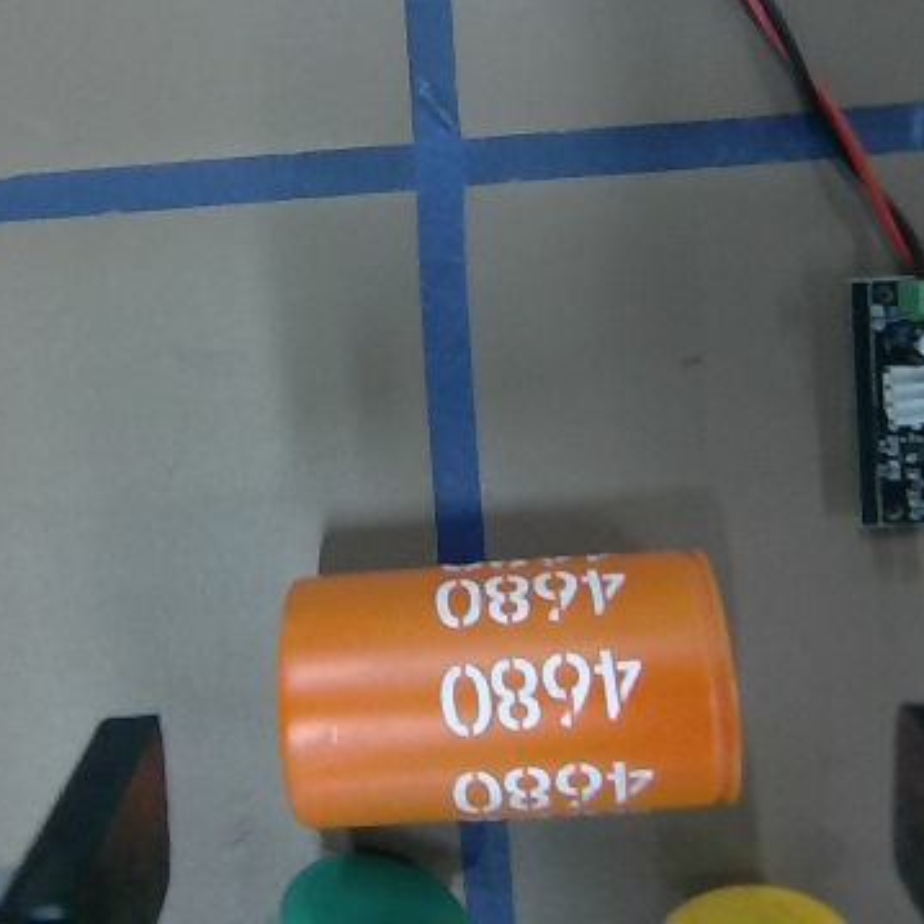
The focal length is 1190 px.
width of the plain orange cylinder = 4.5 cm.
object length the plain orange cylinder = 7.9 cm.
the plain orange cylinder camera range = 20.8 cm.
